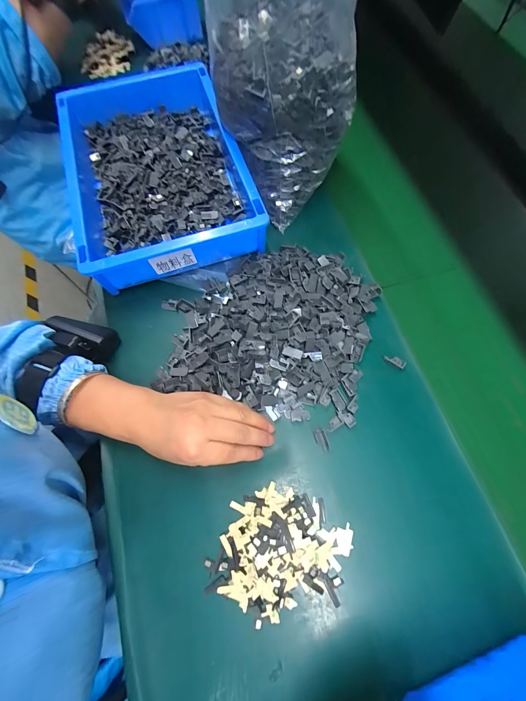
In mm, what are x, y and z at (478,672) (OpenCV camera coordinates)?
(170, 254, 224)

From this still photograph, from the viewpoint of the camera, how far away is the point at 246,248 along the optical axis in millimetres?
354

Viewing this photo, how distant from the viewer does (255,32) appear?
0.29 metres

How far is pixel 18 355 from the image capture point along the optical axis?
0.873 ft

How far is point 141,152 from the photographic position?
1.333 ft

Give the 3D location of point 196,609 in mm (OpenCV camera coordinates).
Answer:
(-59, 230, 252)

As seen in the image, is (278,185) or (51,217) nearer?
(278,185)

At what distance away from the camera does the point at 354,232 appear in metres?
0.71

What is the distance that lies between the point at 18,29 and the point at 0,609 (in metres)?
0.69

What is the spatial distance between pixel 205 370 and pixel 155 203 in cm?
23.6

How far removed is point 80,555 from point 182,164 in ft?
1.47

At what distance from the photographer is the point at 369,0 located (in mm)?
431

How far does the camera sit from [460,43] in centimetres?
52.9

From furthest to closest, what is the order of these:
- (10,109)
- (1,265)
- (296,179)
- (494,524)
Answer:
(1,265)
(10,109)
(296,179)
(494,524)

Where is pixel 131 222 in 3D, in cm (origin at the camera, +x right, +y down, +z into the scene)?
(-17.0, -16.4, 36.6)

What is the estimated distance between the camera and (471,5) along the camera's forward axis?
485 millimetres

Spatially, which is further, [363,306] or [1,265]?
[1,265]

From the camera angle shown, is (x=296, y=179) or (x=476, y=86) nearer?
(x=296, y=179)

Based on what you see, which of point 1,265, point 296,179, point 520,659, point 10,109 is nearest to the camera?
point 520,659

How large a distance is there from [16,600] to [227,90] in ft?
1.50

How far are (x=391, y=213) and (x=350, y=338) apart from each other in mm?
551

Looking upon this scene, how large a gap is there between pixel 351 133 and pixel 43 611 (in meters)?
0.77

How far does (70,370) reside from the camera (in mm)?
283
